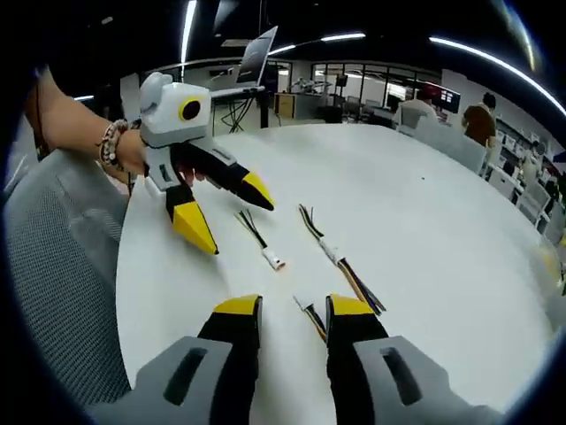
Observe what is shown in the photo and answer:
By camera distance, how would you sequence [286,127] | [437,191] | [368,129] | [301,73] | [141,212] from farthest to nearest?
[301,73] > [368,129] > [286,127] > [437,191] > [141,212]

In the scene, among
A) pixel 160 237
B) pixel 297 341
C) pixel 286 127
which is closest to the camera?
pixel 297 341

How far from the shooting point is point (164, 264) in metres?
0.162

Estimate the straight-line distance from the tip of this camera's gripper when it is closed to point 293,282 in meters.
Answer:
0.034

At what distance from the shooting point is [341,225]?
22.4 cm

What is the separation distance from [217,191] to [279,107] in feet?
15.969

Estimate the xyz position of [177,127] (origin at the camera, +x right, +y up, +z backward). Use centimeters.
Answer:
(-11.4, 8.9, -15.1)

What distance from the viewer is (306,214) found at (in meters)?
0.234

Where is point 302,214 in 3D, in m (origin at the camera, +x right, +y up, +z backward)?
(0.017, 0.001, -0.238)

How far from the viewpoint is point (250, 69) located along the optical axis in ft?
1.786

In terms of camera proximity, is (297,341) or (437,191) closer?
(297,341)

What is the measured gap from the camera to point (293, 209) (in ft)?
0.803

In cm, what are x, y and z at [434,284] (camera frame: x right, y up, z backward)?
(16.1, -7.7, -15.1)

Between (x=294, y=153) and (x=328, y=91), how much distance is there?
5.042 metres

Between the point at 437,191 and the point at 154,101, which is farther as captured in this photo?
the point at 437,191

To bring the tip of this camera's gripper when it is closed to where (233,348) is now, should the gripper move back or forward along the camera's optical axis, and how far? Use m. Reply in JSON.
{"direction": "back", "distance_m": 0.069}

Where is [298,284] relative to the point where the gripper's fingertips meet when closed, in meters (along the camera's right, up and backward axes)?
(-0.003, -0.006, -0.032)

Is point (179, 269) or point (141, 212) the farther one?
point (141, 212)

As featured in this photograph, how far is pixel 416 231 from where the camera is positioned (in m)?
0.220

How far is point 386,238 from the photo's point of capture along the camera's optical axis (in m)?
0.208

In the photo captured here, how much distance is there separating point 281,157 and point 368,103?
5.035 m

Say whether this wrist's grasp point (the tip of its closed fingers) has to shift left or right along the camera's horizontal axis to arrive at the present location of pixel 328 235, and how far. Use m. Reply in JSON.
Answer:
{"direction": "right", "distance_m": 0.033}

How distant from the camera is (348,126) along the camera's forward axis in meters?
0.745

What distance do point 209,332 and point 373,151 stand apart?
550 mm

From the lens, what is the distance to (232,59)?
3.920 metres

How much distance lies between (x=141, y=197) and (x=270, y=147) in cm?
31.7

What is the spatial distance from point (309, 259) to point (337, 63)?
6260 mm
